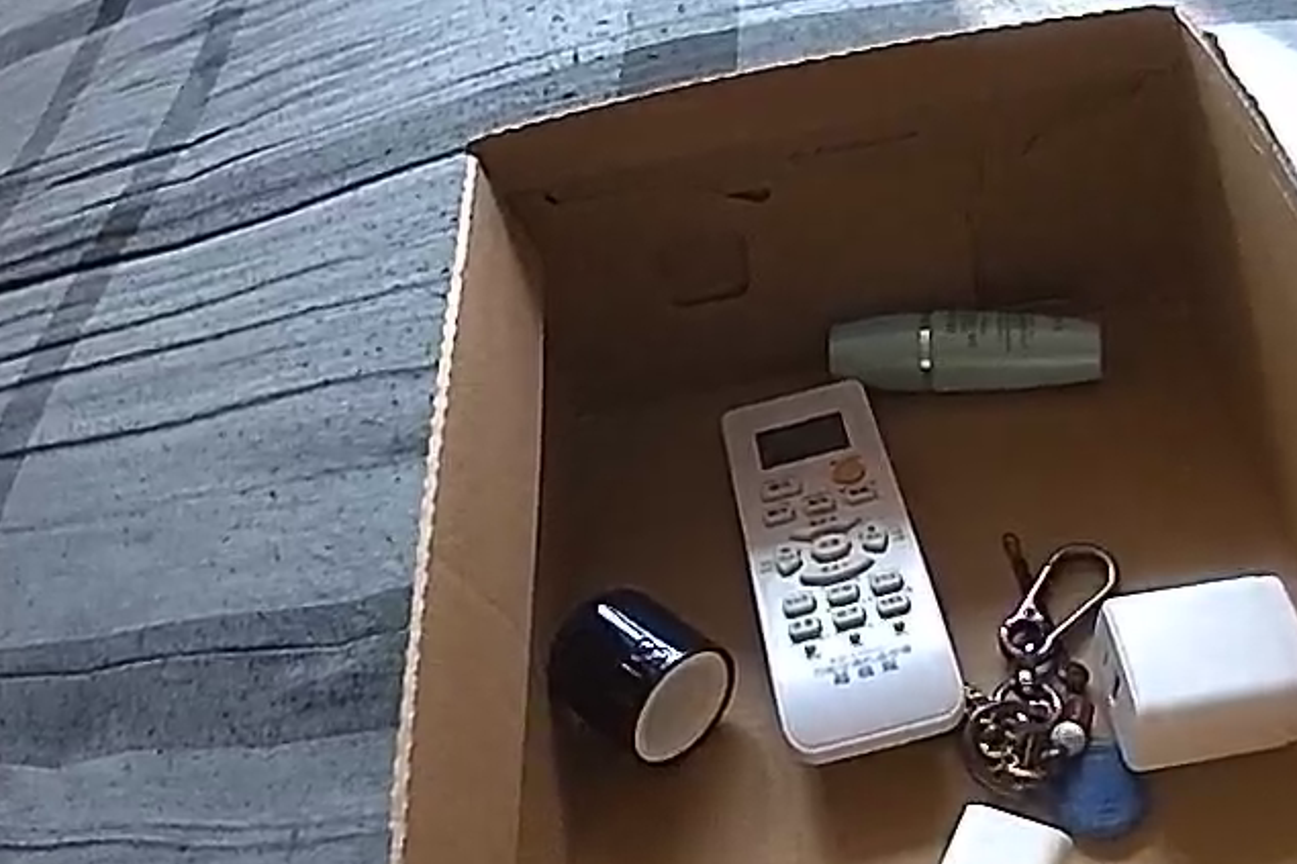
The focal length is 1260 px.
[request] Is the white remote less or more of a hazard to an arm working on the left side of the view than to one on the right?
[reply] less
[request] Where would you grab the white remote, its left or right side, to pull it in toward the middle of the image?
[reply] left
